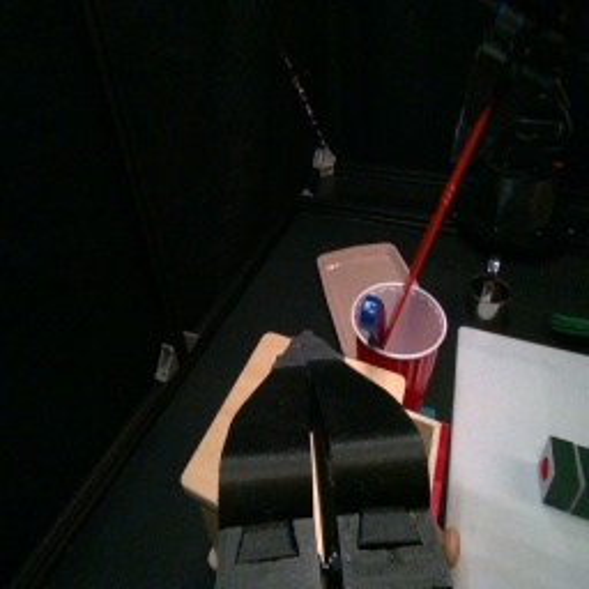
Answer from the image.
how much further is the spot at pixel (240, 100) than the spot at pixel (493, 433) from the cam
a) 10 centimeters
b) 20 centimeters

b

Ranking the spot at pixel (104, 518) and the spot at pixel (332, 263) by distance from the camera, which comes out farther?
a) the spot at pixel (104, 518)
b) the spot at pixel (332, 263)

b

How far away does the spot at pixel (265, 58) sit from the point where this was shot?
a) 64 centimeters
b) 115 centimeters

a

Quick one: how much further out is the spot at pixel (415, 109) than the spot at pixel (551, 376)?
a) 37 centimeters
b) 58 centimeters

a

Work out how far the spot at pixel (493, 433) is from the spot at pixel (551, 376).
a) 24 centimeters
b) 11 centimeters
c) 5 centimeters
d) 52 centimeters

b

